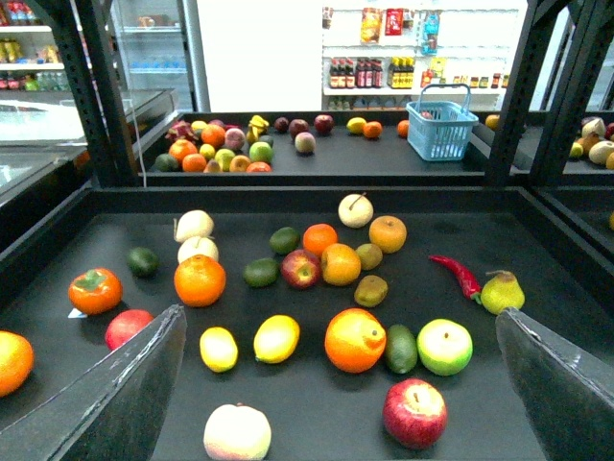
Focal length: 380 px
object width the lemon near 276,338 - 0.074 m
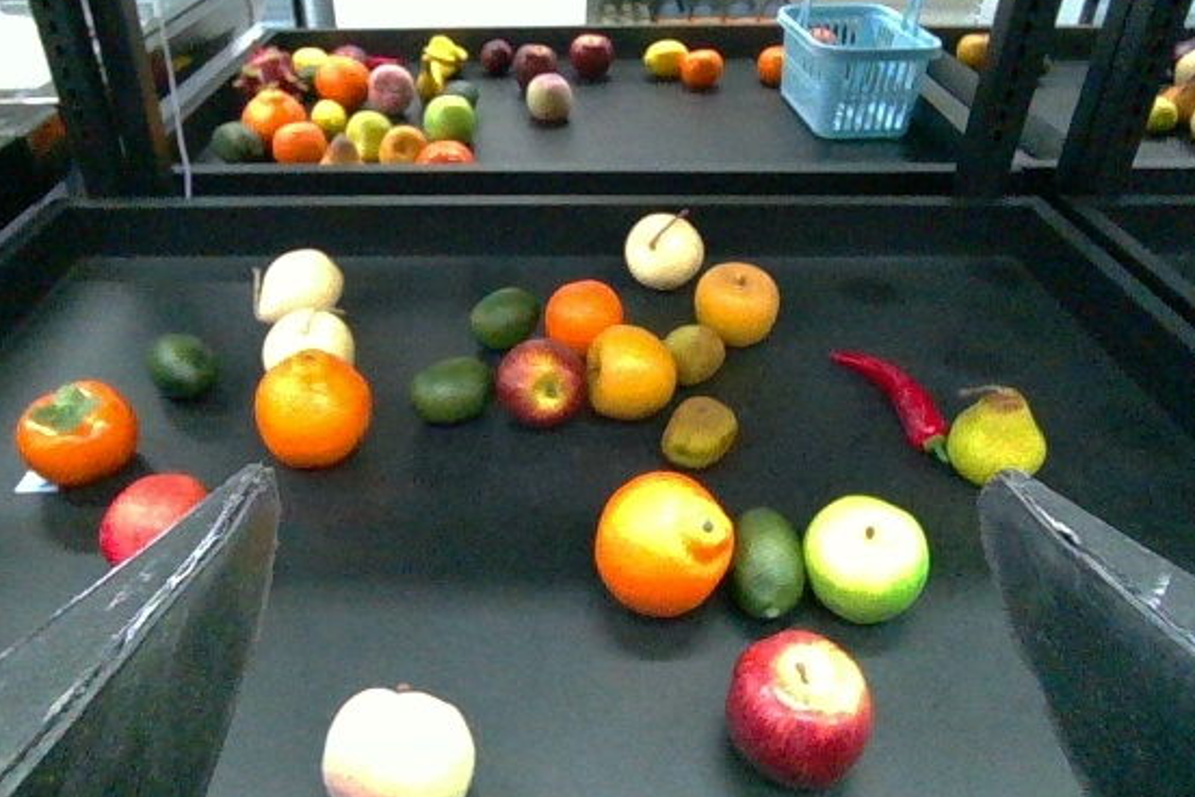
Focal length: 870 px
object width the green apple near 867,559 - 0.080 m
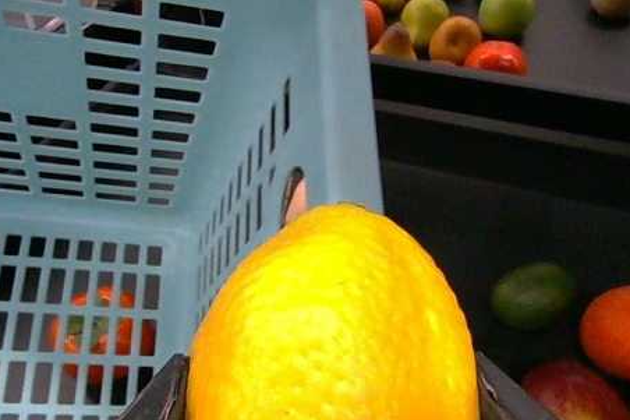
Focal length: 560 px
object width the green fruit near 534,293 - 0.054 m
